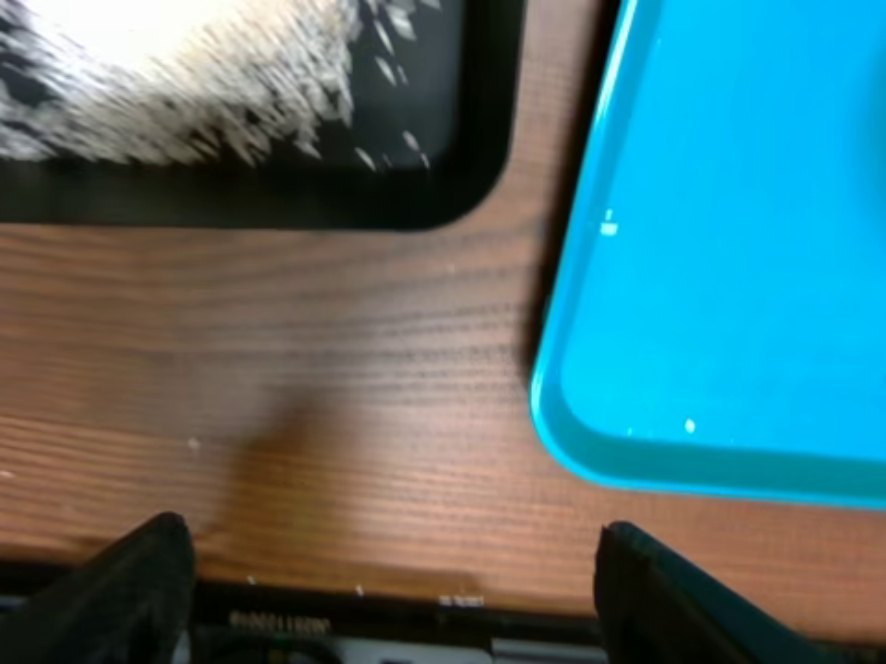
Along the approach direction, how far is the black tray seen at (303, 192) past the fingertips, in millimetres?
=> 116 millimetres
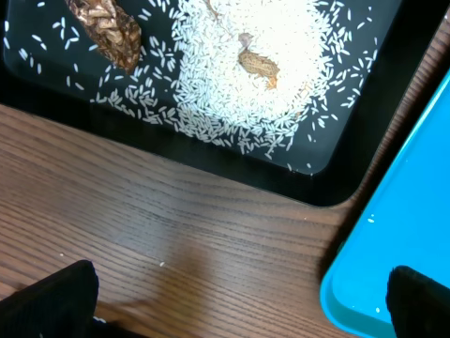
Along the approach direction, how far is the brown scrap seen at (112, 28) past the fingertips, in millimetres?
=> 129 millimetres
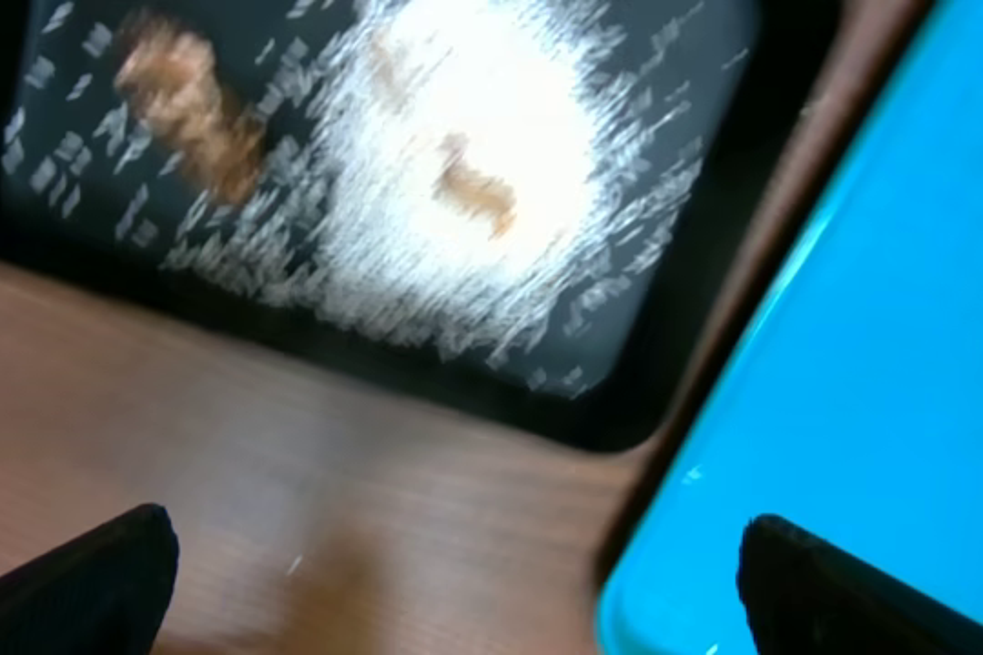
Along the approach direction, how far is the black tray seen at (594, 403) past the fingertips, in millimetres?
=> 136 millimetres
